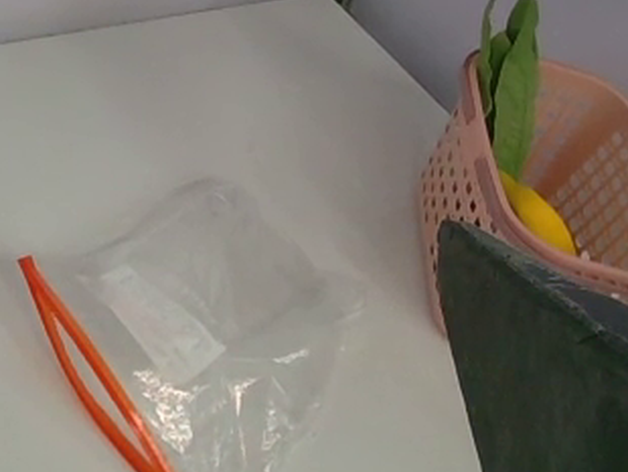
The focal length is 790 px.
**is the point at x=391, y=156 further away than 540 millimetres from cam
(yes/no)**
Yes.

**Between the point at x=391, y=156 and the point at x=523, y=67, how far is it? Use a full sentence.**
In the real scene, the point at x=523, y=67 and the point at x=391, y=156 are separated by 202 millimetres, point to point.

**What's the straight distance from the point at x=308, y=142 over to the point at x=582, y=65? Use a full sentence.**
Taking depth into account, the point at x=308, y=142 and the point at x=582, y=65 are 333 millimetres apart.

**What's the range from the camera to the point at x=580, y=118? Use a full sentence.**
The photo places the point at x=580, y=118 at a depth of 877 millimetres.

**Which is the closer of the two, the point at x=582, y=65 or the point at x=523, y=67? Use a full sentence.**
Between the point at x=582, y=65 and the point at x=523, y=67, the one more in the foreground is the point at x=523, y=67.

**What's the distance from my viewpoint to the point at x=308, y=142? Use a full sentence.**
The distance from the camera to the point at x=308, y=142 is 901 millimetres.

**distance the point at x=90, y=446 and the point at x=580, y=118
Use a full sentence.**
The 3D distance between the point at x=90, y=446 and the point at x=580, y=118 comes to 604 millimetres.

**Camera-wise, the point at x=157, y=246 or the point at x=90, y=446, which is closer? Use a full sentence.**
Checking the point at x=157, y=246 against the point at x=90, y=446, the one with less depth is the point at x=90, y=446.

